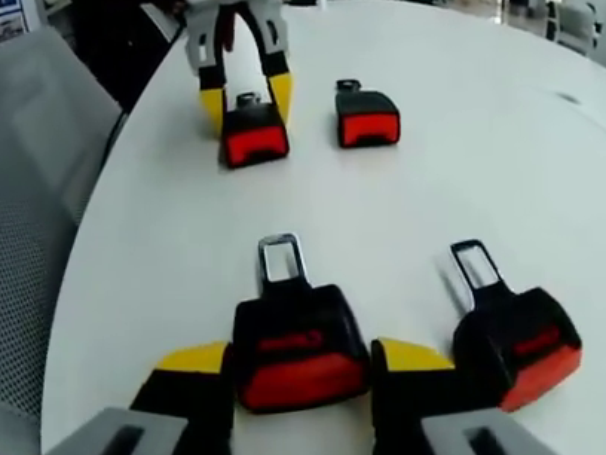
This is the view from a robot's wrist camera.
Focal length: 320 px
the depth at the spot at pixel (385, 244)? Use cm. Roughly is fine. 17 centimetres
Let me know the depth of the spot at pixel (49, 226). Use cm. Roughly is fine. 20 centimetres
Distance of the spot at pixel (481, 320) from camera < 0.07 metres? nope
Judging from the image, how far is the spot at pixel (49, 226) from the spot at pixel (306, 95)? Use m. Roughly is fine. 0.30 metres
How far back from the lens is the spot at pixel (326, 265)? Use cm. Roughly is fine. 17 centimetres
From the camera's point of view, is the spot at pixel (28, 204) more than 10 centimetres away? yep
